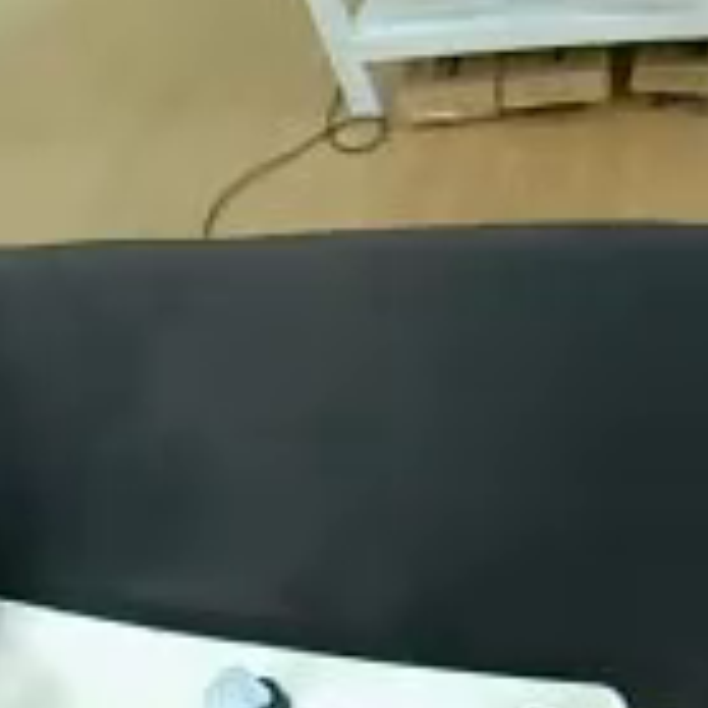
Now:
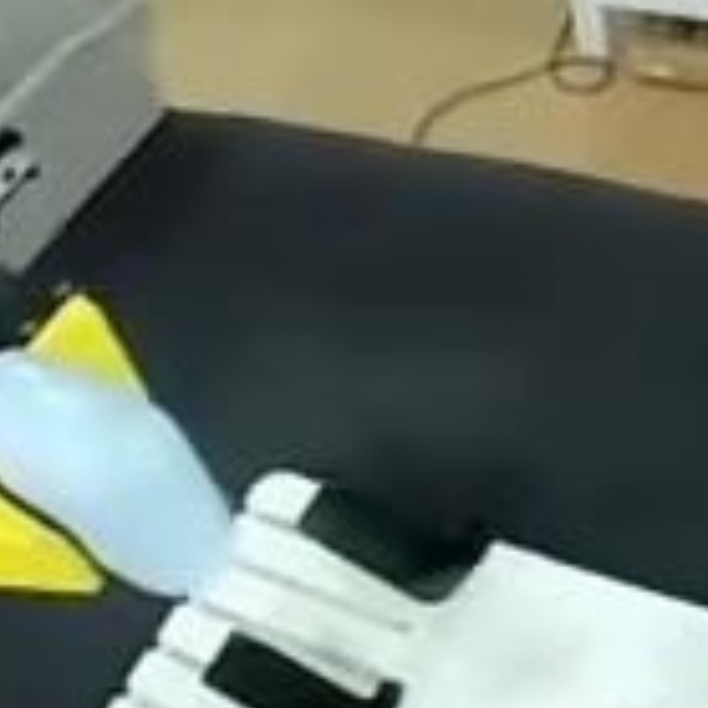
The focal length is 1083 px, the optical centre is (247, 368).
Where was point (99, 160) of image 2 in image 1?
out of view
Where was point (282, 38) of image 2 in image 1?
[74, 156]
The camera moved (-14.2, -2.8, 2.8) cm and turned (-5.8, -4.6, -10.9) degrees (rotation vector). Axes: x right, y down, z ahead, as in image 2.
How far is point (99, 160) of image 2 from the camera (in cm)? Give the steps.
In image 1: out of view, so can't triangulate
Depth by eye ≈ 55.6 cm
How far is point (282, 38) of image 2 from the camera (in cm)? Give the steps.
In image 1: (74, 156)
Lens distortion: too large to triangulate
Depth by eye ≈ 208.7 cm
